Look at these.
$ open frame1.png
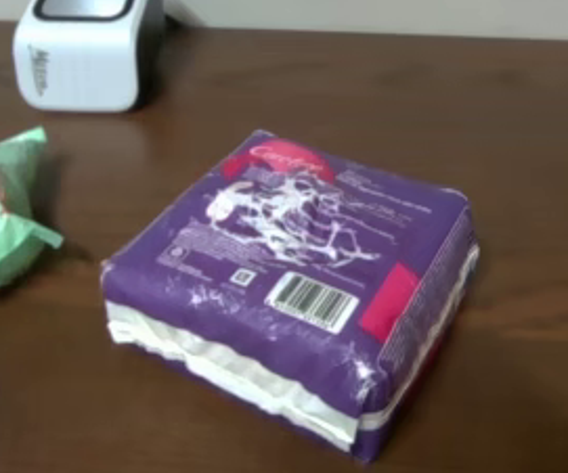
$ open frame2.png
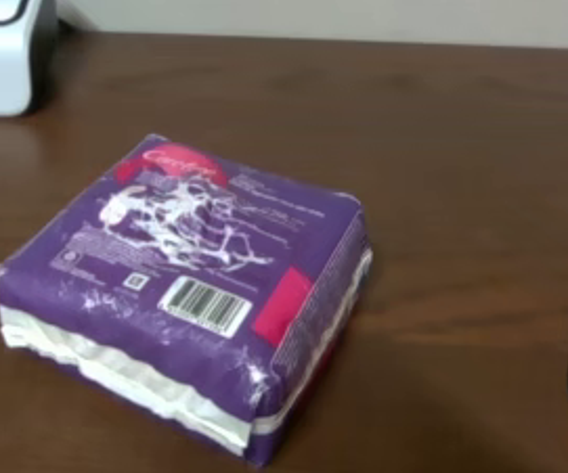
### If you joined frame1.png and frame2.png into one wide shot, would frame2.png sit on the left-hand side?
no

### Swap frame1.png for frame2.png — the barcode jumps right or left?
left

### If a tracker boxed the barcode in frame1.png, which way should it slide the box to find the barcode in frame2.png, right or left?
left

